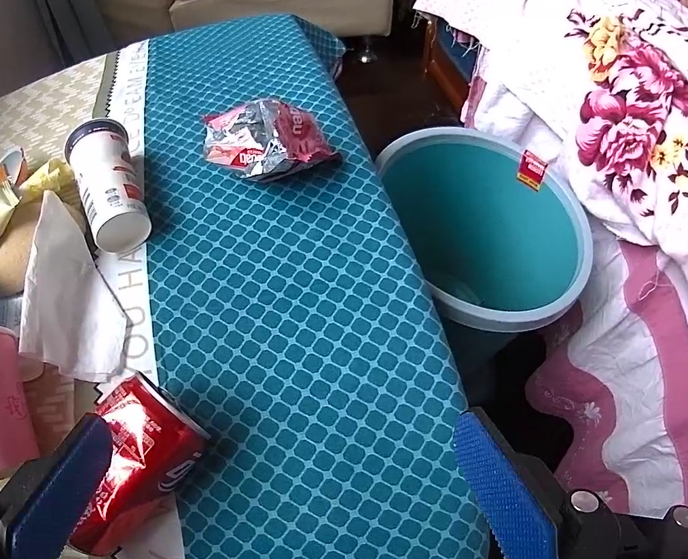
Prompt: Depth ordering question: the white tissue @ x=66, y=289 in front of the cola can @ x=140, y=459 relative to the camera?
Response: no

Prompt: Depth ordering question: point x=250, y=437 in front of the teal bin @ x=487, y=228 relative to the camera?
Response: yes

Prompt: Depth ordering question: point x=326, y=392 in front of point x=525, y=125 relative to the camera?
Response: yes

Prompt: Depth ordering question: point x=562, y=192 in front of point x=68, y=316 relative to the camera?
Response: no

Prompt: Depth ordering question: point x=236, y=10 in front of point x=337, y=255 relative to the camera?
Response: no

